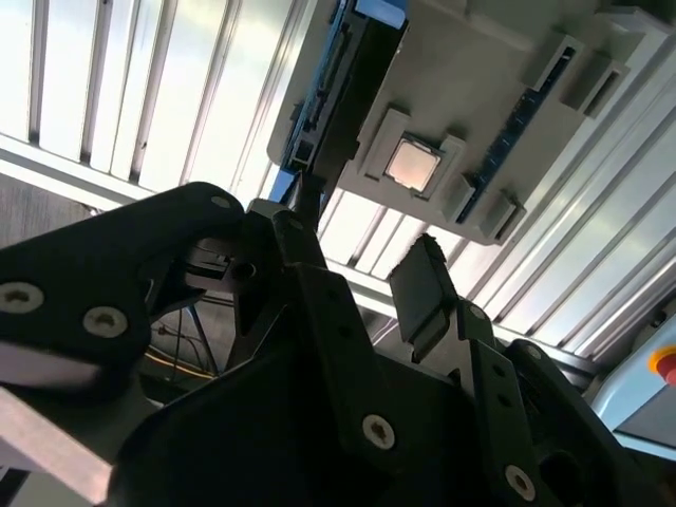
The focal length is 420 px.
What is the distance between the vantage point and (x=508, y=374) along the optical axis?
9.4 cm

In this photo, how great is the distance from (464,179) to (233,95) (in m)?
0.185

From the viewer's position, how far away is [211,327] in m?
1.533

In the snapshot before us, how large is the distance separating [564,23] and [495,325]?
10.64 inches

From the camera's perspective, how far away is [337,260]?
384 mm

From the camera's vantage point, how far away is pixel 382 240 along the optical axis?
37.2 centimetres

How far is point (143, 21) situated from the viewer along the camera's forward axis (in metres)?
0.286

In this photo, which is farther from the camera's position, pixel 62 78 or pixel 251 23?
pixel 62 78

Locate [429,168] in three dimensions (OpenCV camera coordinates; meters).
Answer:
(0.070, -0.062, 0.315)

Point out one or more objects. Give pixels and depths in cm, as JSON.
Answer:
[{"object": "disk", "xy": [354, 74], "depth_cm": 15.5}]

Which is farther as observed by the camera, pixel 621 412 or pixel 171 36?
pixel 621 412

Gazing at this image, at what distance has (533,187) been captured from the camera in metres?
0.334

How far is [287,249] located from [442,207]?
0.262m

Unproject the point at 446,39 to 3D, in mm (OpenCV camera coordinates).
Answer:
(74, -142, 278)

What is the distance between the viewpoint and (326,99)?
160mm

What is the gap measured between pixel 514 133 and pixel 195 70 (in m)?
0.232

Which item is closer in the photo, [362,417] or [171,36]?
[362,417]

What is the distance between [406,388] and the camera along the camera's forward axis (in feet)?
0.282
